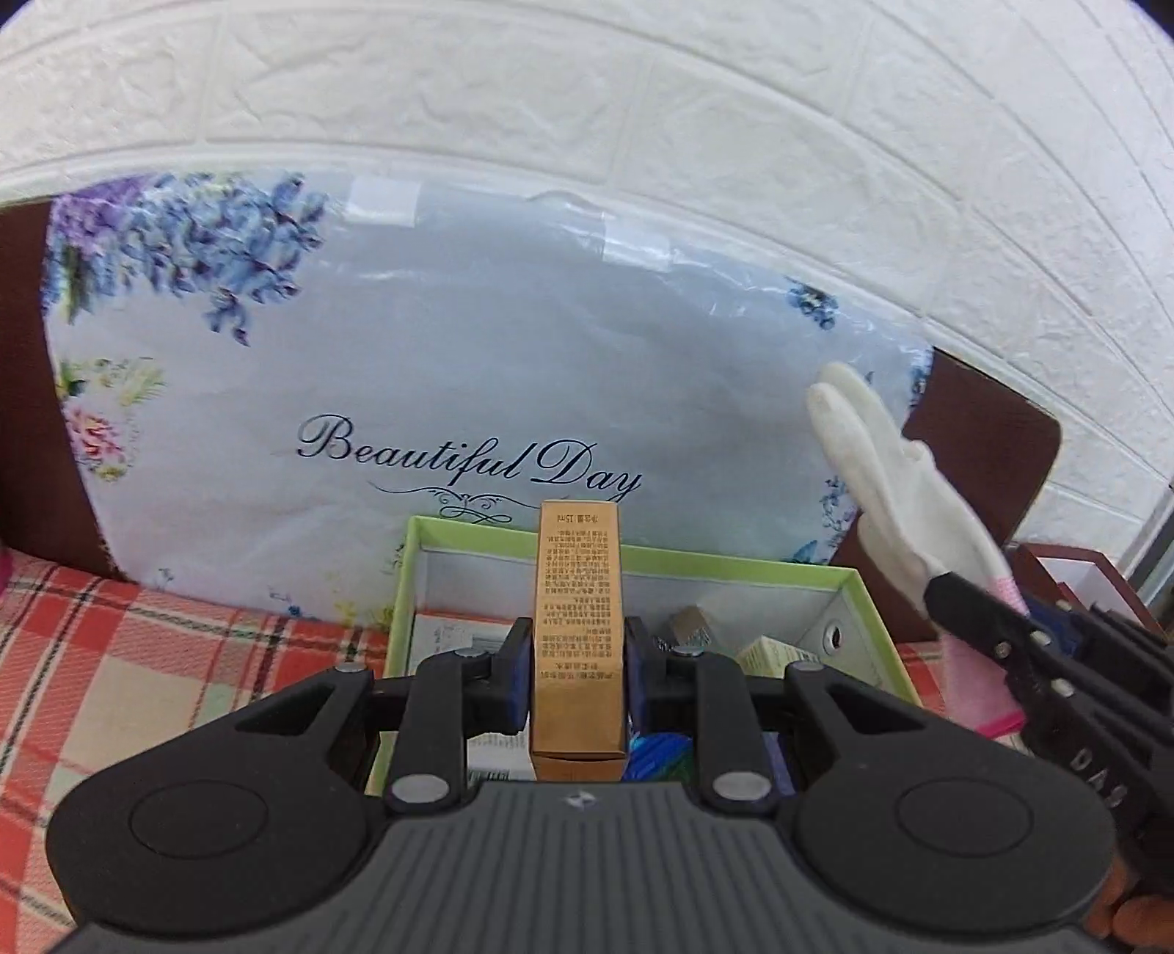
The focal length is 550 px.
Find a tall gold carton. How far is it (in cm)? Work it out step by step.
Position in the image: (578, 617)
Endpoints: (533, 640), (624, 641)
Apparent size = √((624 - 533)² + (641 - 640)²) = 91 px
Actual size ≈ 2.2 cm
Depth = focal length × actual size / apparent size = 550 × 2.2 / 91 = 13.3 cm
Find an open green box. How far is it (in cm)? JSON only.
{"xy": [874, 624], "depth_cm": 29.7}
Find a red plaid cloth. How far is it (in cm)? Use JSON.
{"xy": [147, 661], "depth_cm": 24.0}
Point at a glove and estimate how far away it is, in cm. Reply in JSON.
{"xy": [881, 478], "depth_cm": 17.2}
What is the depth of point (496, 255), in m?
0.205
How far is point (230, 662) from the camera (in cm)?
26.4
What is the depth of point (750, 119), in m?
0.198
